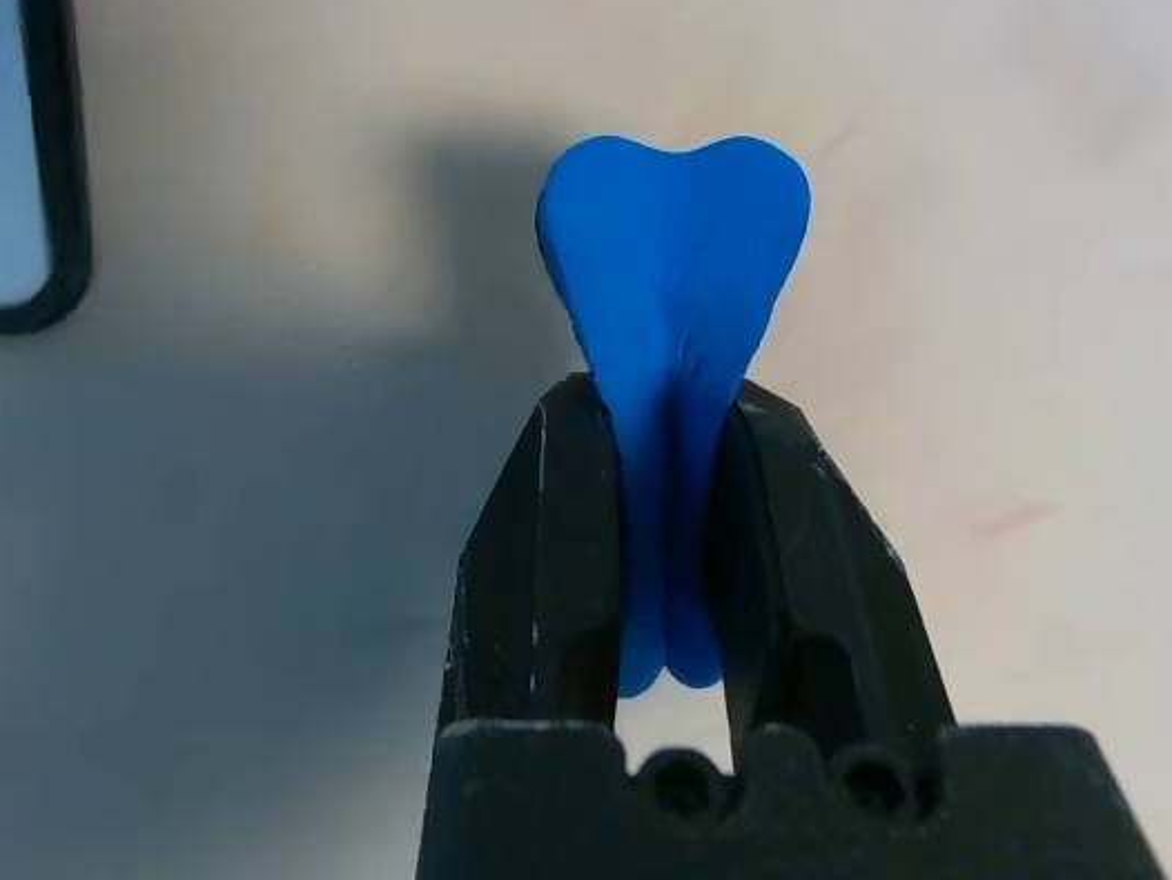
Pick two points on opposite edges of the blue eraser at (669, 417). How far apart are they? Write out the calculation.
Actual size ≈ 6.3 cm
Edge pixels: (666, 667), (674, 155)
Size in pixels = √((674 - 666)² + (667 - 155)²) = 512 px
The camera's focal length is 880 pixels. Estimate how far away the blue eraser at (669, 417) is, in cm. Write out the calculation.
Depth = focal length × actual size / size in pixels = 880 × 6.3 / 512 = 10.8 cm
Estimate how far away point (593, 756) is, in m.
0.061
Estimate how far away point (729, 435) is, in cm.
10.2
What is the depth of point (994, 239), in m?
0.151
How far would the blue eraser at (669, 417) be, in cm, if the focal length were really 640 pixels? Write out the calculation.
Depth = focal length × actual size / size in pixels = 640 × 6.3 / 512 = 7.9 cm
